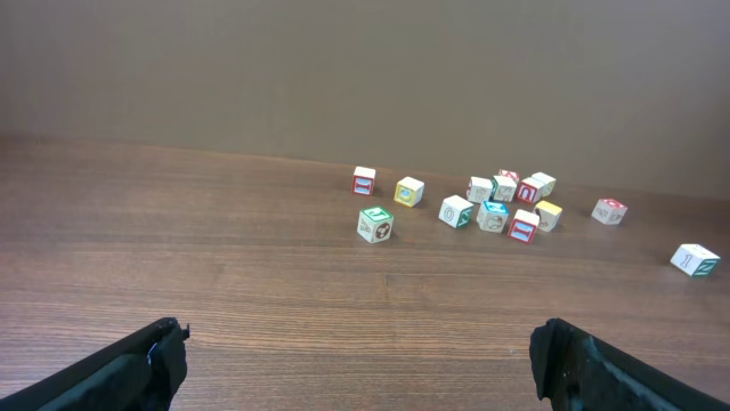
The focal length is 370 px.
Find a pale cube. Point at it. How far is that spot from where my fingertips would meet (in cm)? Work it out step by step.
Where the fingertips would meet: pixel (361, 337), depth ~ 9.5 cm
Pale cube: pixel (376, 218), depth ~ 42.7 cm
Ahead = object depth - fingertip depth = 42.7 - 9.5 = 33.2 cm
Right of the fingertips ~ 1.4 cm
Down from the fingertips ~ -2.0 cm
Total distance = sqrt(ahead**2 + right**2 + down**2) = sqrt(33.2**2 + 1.4**2 + (-2.0)**2) = 33.3 cm
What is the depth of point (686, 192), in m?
0.718
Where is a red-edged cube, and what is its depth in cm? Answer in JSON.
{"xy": [363, 176], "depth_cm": 52.6}
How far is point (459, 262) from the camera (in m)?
0.426
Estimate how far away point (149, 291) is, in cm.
32.2
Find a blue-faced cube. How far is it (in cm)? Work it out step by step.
Position in the image: (696, 260)
Edges: (688, 273), (703, 247)
Apparent size = sqrt((703 - 688)**2 + (273 - 247)**2) = 30 px
Real size ~ 3.8 cm
Distance = focal length * real size / apparent size = 370 * 3.8 / 30 = 46.9 cm
